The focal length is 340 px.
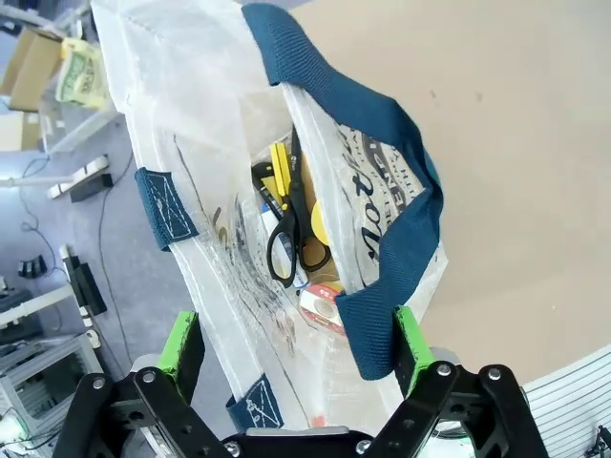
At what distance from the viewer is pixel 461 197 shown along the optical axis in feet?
1.275

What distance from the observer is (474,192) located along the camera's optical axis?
1.262 feet

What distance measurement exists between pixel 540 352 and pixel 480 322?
0.116m

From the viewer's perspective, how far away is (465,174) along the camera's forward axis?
15.08 inches

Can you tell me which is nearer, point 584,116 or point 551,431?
point 584,116

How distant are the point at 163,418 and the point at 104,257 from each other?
1.772 m

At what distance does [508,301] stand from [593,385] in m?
0.242

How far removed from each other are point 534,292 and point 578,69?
315mm

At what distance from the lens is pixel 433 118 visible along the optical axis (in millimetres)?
378

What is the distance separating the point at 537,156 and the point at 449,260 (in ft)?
0.587

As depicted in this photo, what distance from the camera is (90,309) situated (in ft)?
5.213

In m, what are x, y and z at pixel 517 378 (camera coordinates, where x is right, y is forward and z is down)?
(0.297, 0.412, 0.191)

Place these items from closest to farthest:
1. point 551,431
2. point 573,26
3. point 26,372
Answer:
point 573,26 → point 551,431 → point 26,372

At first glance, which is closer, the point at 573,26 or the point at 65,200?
the point at 573,26

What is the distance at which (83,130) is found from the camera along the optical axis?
4.390 feet

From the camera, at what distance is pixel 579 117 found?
1.099 ft

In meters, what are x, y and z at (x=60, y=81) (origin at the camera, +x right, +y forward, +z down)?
(-1.082, 1.078, -0.707)

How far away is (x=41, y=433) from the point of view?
3.729 feet

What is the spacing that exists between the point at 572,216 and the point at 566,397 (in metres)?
0.283

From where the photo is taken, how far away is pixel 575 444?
0.405m

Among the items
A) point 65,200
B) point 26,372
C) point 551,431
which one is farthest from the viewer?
point 65,200

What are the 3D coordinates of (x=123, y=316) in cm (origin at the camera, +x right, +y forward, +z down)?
(-97.8, 158.0, 36.5)
